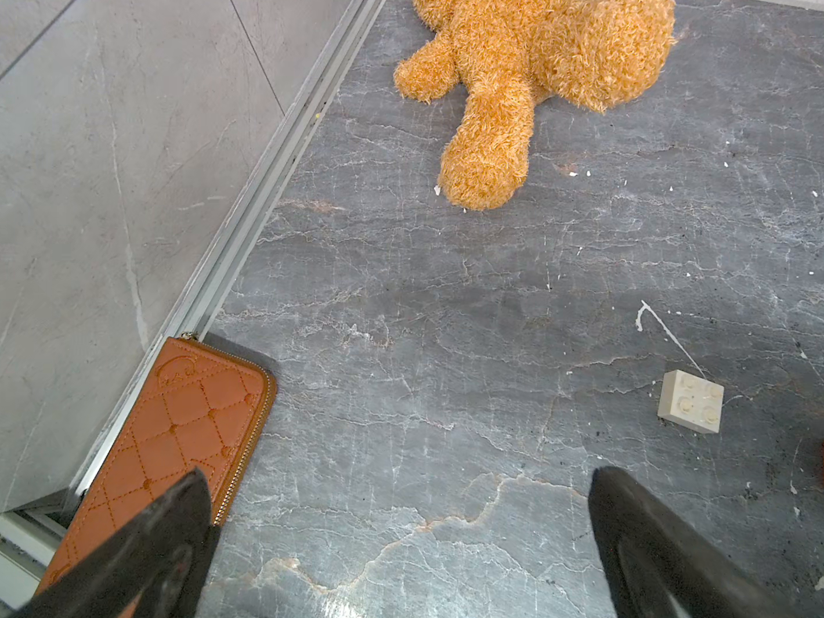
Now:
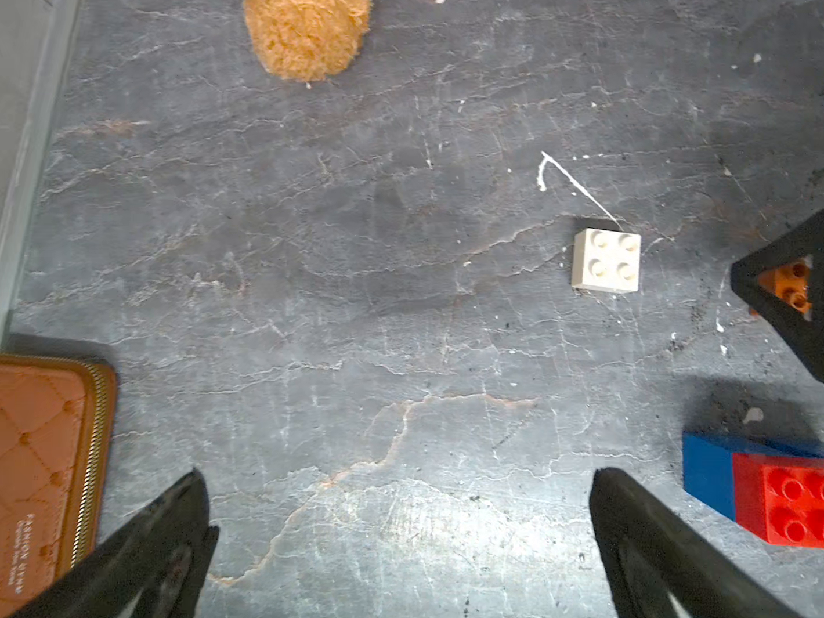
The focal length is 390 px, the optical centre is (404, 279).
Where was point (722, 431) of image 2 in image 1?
[794, 591]
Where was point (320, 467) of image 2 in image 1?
[419, 510]
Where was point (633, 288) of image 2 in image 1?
[715, 430]
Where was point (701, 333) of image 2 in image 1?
[775, 489]
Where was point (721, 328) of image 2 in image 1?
[794, 490]
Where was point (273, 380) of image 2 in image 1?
[395, 424]
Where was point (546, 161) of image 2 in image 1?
[645, 308]
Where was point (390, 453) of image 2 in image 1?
[481, 516]
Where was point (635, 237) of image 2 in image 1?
[719, 388]
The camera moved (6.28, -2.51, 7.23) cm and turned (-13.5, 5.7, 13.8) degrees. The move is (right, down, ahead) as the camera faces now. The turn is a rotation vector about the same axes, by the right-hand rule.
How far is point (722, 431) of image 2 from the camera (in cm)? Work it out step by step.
In image 1: (794, 591)
Lens distortion: small, but non-square pixels can throw off triangulation
Depth by eye ≈ 23.2 cm
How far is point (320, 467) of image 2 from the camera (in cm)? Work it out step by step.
In image 1: (419, 510)
Lens distortion: small, but non-square pixels can throw off triangulation
Depth by eye ≈ 24.1 cm
